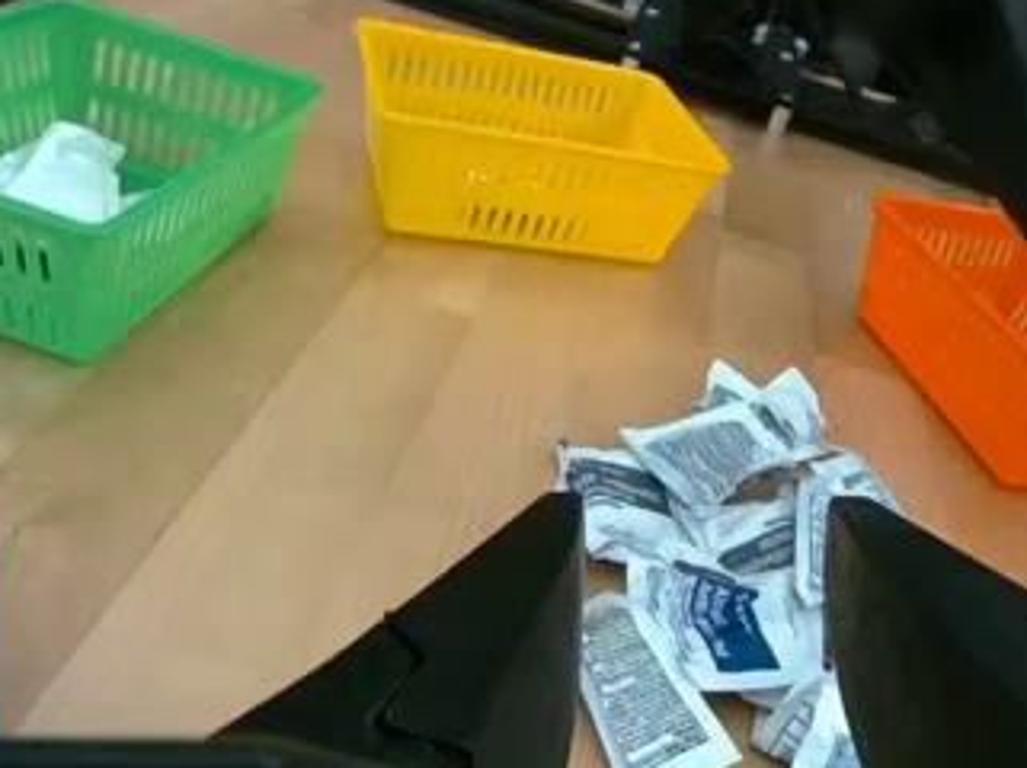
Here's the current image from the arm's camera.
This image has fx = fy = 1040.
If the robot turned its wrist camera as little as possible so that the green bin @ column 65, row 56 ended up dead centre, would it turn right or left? left
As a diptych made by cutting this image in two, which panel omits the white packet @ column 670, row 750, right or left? left
